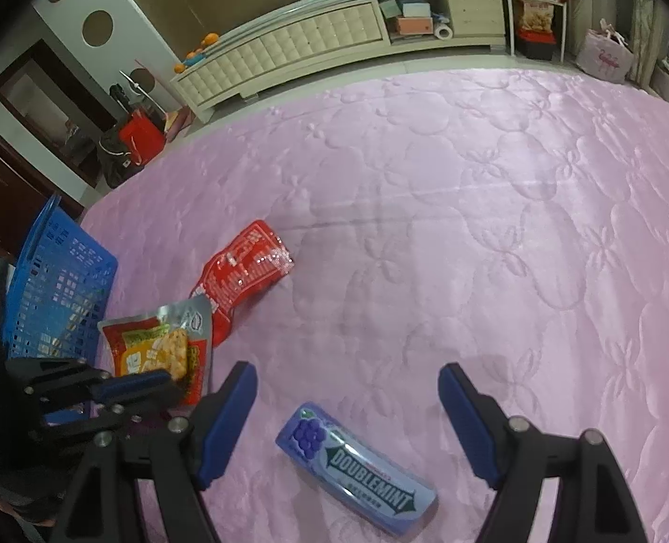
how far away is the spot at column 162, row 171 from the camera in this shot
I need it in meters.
About 0.37 meters from the camera.
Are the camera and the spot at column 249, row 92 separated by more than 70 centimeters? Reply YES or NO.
YES
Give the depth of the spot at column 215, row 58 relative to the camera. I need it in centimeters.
About 109 centimeters.
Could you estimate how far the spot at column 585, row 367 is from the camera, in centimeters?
The camera is 10 centimeters from the spot at column 585, row 367.
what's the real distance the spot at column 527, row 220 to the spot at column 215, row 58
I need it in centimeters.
Approximately 160 centimeters.
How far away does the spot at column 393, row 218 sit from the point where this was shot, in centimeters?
It's 19 centimeters away.
